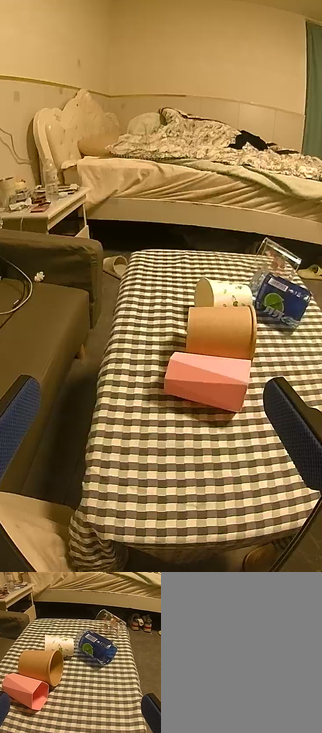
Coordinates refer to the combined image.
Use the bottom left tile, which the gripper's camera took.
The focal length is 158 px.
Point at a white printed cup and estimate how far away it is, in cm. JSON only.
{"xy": [59, 644], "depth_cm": 42.8}
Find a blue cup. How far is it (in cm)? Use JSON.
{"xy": [97, 648], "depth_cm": 41.2}
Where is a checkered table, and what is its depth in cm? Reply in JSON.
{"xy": [89, 731], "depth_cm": 27.9}
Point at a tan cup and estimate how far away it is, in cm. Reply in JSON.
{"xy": [42, 666], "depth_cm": 33.5}
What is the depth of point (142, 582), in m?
1.242
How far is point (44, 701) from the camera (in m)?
0.338
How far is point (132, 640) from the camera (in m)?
1.429
